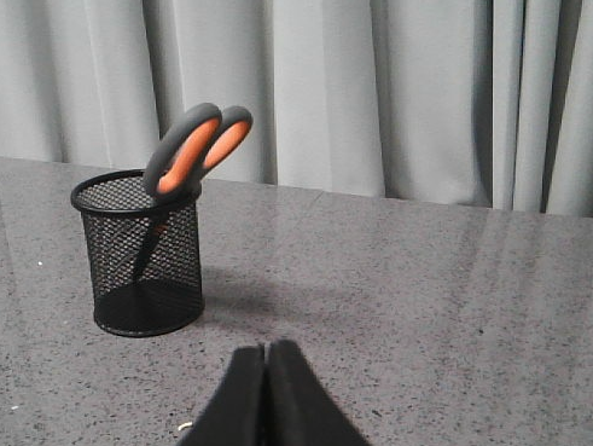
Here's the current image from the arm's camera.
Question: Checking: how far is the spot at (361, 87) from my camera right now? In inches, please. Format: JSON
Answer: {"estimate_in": 25.8}

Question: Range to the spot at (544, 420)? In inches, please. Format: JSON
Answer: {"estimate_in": 13.3}

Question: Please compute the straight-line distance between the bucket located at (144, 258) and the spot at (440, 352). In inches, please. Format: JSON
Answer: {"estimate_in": 8.1}

